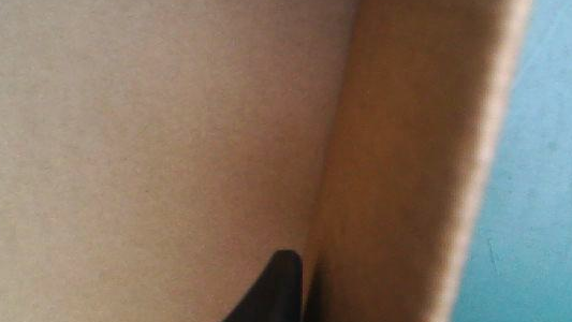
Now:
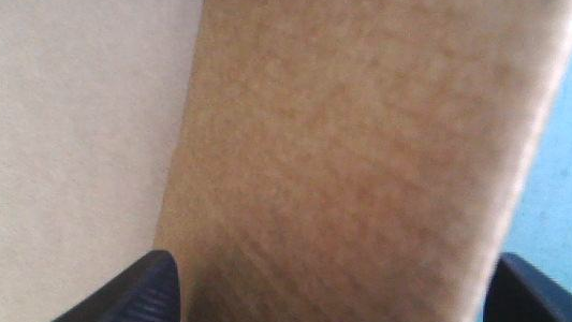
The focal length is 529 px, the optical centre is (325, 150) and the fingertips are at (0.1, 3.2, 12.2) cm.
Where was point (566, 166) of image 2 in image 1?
[554, 139]
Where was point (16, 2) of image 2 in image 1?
out of view
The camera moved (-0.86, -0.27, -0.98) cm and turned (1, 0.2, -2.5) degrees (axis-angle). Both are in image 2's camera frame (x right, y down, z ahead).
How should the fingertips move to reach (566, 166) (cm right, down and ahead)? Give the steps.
Match in image 1: (554, 139)
Lens distortion: small
Corrected for the turn = (554, 139) rotated by (-1, -0.2, 2.5) degrees = (552, 158)
Parallax in x = 552 - 566 = -14 px
Pixels from centre = 552 - 325 = 227 px
Depth = (focal length * move right - pixels from centre * move ahead) / parallax = (529 * (-0.86) - 227 * (-0.98)) / (-14) = (-454.94 - (-222.46)) / (-14) = -232.48 / (-14) = 16.6 cm
Right of the camera = (x - centre x) * depth / focal length = (566 - 325) * 16.6 / 529 = 7.6 cm
Down from the camera = (y - centre y) * depth / focal length = (166 - 150) * 16.6 / 529 = 0.5 cm
From the fingertips = (right, down, depth) - fingertips = (7.6, 0.5, 16.6) - (0.1, 3.2, 12.2) = (7.5, -2.7, 4.4) cm
Would the fingertips close on that exact spot? no
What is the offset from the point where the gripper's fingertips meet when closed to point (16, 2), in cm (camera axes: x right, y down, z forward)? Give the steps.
Match in image 1: out of view, so can't triangulate
Depth ~ 16.0 cm
Right of the camera ~ -9.2 cm
Down from the camera ~ -4.4 cm
From the fingertips = (right, down, depth) - fingertips = (-9.2, -4.4, 16.0) - (0.1, 3.2, 12.2) = (-9.3, -7.6, 3.8) cm
Would the fingertips close on that exact spot? no
